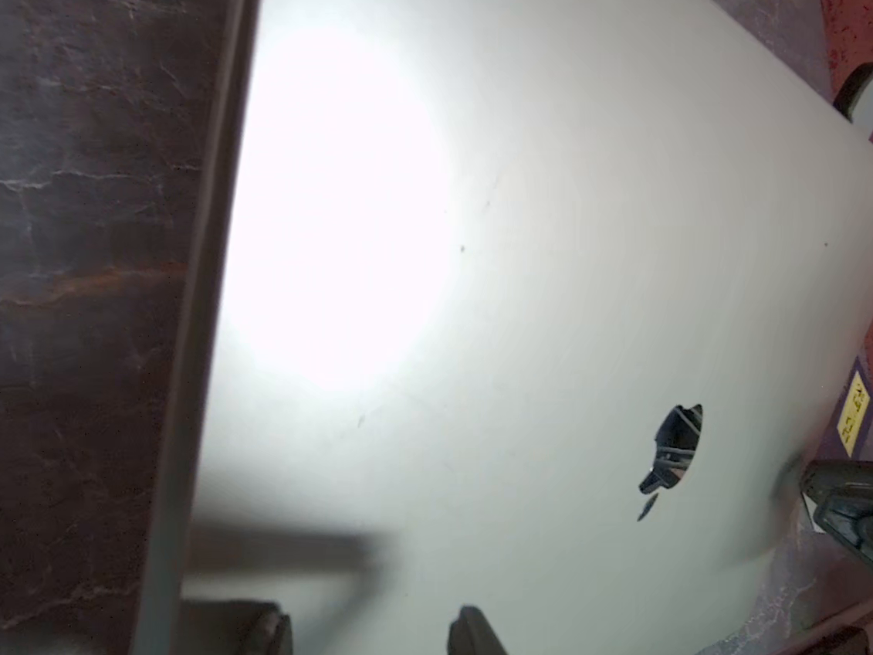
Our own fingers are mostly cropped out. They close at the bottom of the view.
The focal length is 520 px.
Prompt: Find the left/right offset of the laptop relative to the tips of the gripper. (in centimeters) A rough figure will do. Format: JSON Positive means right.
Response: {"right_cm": 4}

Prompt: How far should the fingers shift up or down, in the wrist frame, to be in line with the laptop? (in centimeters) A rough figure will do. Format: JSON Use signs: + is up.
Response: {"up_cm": 6}

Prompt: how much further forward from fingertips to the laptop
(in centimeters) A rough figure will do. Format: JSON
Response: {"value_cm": 4}

